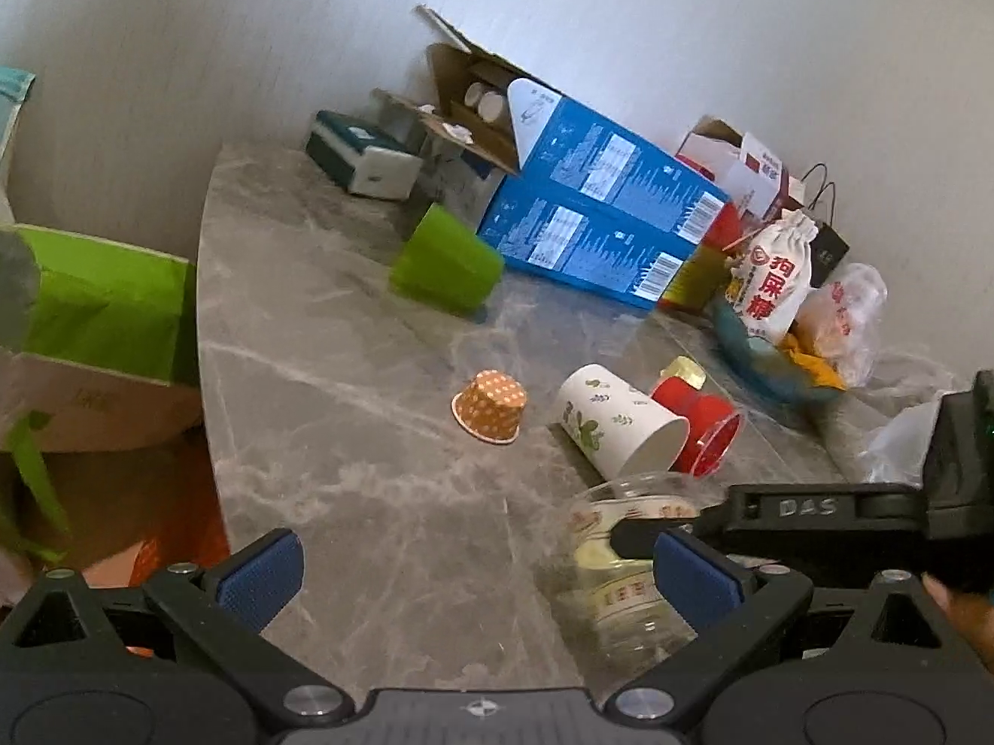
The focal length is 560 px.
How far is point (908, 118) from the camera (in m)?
0.82
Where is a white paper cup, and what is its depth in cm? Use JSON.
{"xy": [625, 434], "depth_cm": 34.9}
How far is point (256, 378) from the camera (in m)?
0.31
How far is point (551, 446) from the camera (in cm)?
39.3
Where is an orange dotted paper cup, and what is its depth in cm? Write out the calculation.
Pixel: (491, 404)
Endpoints: (471, 434), (515, 381)
Span in the image = √((515 - 471)² + (434 - 381)²) = 69 px
Physical span ≈ 4.6 cm
Distance = focal length · physical span / span in the image = 560 · 4.6 / 69 = 37.3 cm
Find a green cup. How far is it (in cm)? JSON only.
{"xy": [449, 268], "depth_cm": 45.8}
